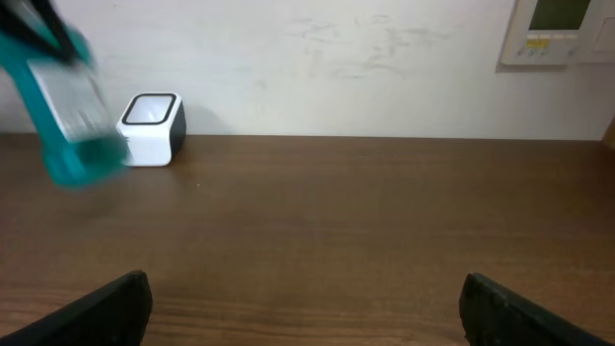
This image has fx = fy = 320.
Tell me which of point x=542, y=166 and point x=17, y=225 is more distant from the lens. Tell me briefly. Point x=542, y=166, I'd say.
Any idea how far point x=17, y=225 is from point x=511, y=258? Use cm. Tell me briefly. Straight line: 57.6 cm.
the depth at point x=325, y=324? Use cm. Tell me briefly. I'd estimate 27.3 cm.
